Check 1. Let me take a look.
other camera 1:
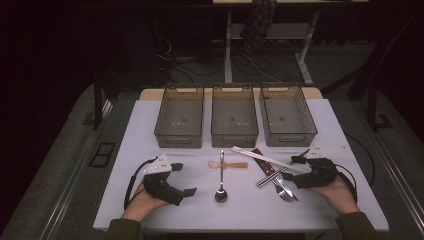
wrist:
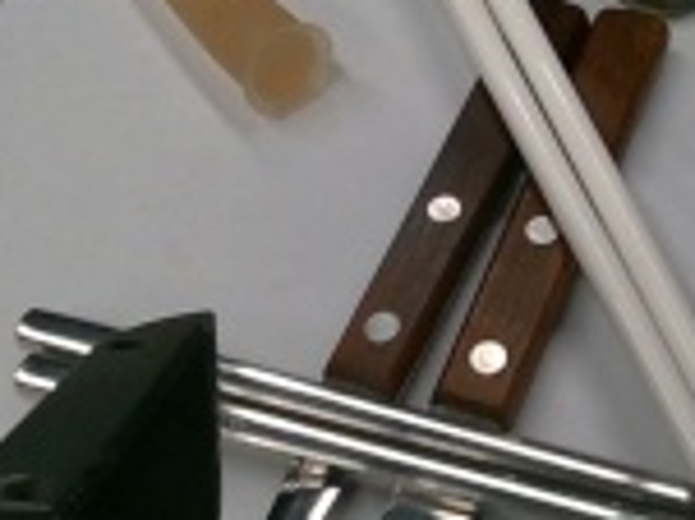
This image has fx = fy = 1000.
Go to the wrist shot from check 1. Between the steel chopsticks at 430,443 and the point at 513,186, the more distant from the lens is the point at 513,186.
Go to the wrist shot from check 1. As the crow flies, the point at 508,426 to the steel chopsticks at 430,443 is 0.014 m.
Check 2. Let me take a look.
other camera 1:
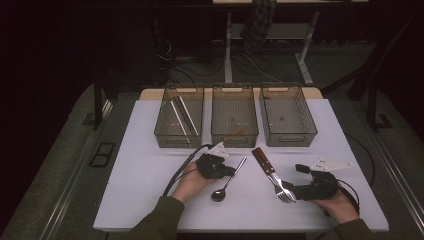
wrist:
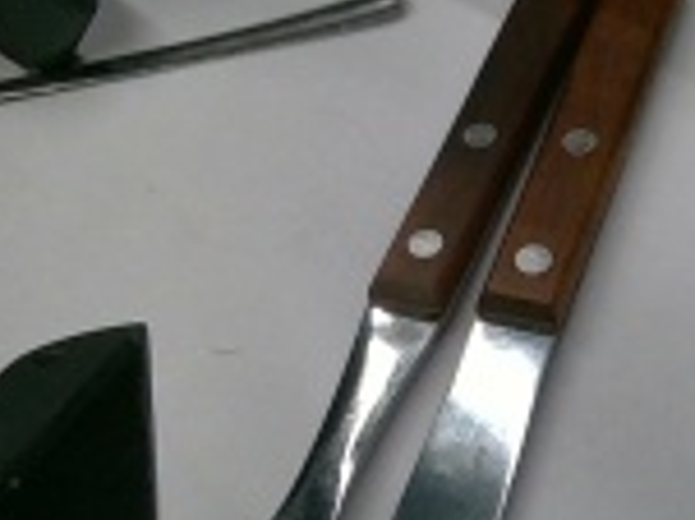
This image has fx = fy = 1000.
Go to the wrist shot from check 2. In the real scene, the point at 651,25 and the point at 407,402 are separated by 0.089 m, point to point.
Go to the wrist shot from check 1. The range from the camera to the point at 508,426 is 0.156 m.
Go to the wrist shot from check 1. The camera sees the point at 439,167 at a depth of 0.185 m.
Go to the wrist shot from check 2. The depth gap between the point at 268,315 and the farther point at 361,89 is 0.036 m.
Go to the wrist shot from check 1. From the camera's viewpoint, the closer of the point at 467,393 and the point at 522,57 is the point at 467,393.
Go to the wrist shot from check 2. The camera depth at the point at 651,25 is 0.187 m.
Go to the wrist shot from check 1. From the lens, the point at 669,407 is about 0.153 m away.
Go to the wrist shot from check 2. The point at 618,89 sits 0.178 m from the camera.
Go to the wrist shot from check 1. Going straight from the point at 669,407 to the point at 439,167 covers 0.061 m.
